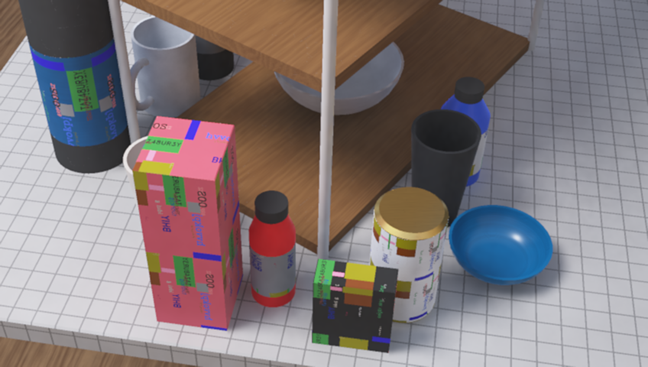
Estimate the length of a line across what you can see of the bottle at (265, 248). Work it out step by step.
True size ≈ 4.2 cm
Edges: (249, 248), (295, 248)
Size in the image = 295 - 249 = 46 px
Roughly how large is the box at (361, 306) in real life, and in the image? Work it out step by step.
True size ≈ 7.1 cm
Edges: (312, 301), (393, 310)
Size in the image = sqrt((393 - 312)^2 + (310 - 301)^2) = 81 px
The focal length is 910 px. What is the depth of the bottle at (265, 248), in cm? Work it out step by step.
Distance from the camera = focal length * true size / size in the image = 910 * 4.2 / 46 = 83.1 cm
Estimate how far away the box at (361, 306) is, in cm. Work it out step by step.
Distance from the camera = focal length * true size / size in the image = 910 * 7.1 / 81 = 79.8 cm
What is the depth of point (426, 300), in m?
0.84
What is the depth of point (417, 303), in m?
0.84
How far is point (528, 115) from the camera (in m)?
1.10
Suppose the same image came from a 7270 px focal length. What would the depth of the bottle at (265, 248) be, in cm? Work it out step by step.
Distance from the camera = focal length * true size / size in the image = 7270 * 4.2 / 46 = 663.8 cm
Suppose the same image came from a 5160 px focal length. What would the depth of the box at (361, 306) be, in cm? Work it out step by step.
Distance from the camera = focal length * true size / size in the image = 5160 * 7.1 / 81 = 452.3 cm
